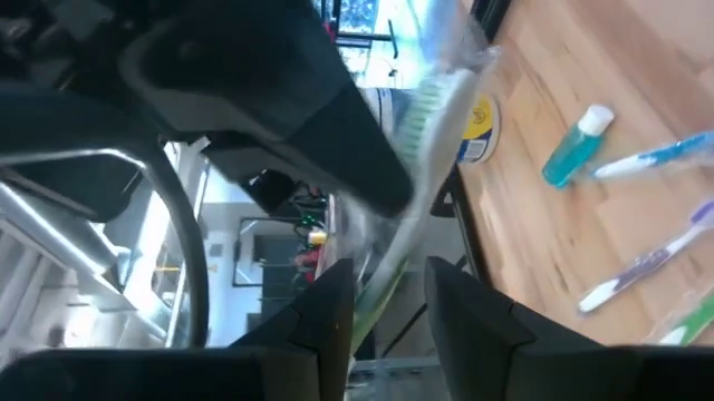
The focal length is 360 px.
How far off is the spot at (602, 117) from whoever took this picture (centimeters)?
around 32.5 centimeters
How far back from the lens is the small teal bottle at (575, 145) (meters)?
around 0.352 meters
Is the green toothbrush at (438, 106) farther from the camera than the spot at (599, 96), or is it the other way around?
the spot at (599, 96)
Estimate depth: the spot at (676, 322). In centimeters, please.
around 26.8 centimeters
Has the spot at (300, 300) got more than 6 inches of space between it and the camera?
no
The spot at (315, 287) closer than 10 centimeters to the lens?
yes
